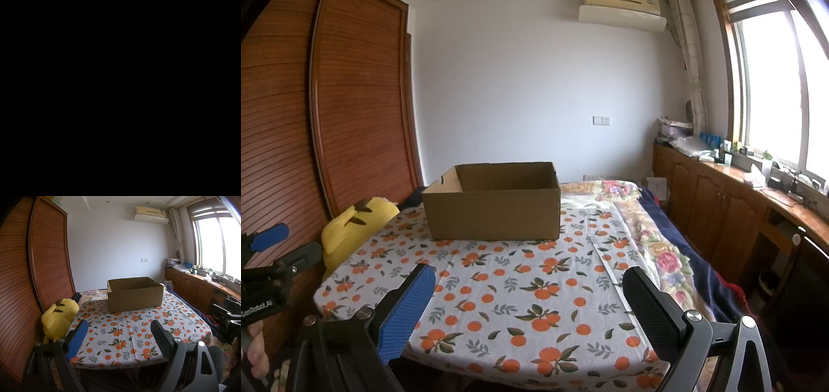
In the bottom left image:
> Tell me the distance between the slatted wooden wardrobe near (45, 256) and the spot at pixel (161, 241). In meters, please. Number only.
2.475
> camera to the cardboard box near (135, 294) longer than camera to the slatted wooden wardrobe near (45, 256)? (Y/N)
N.
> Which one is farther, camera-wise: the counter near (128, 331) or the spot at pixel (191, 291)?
spot at pixel (191, 291)
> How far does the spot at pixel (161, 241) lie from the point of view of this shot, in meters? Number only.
1.934
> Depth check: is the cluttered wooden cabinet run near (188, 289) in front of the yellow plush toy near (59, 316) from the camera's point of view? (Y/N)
N.
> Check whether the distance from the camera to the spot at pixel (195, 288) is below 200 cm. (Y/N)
Y.
